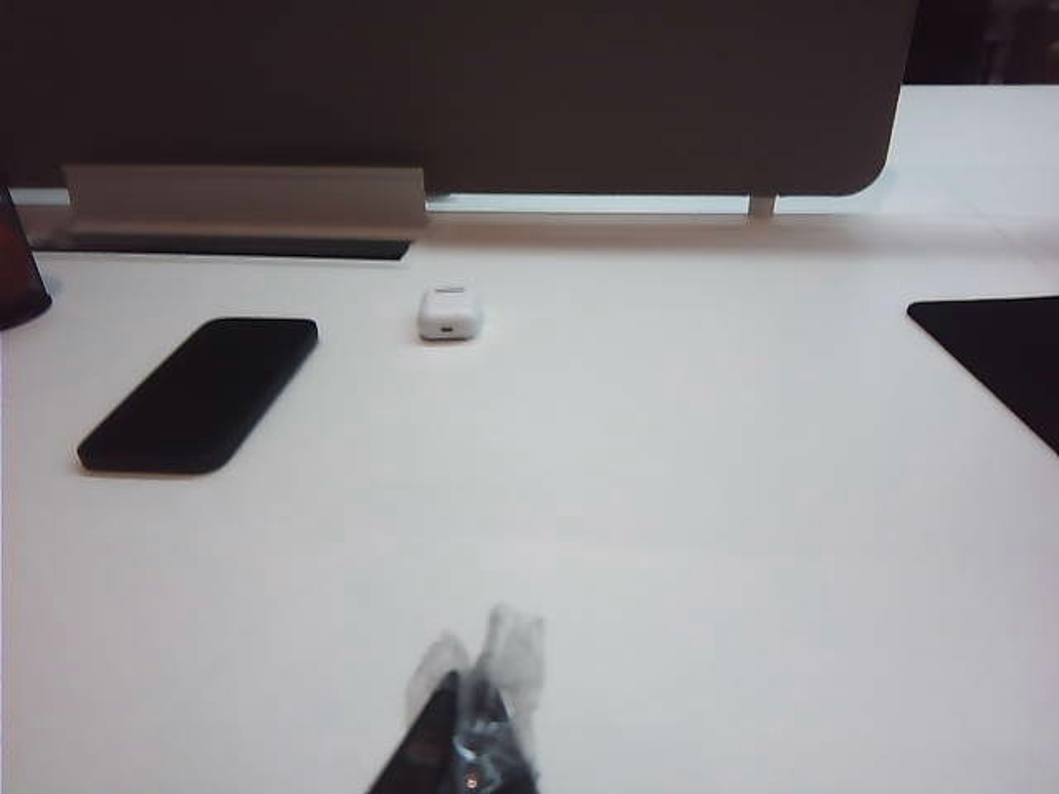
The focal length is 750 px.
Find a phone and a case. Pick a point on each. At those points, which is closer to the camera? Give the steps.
Phone: at (204, 396), depth ≈ 44.1 cm
Case: at (449, 313), depth ≈ 50.9 cm
Depths: 44.1 < 50.9
Answer: phone
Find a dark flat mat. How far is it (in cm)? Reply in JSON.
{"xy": [1001, 354], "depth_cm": 47.3}
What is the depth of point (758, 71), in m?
0.651
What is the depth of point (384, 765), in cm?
25.1
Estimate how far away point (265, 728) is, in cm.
26.4
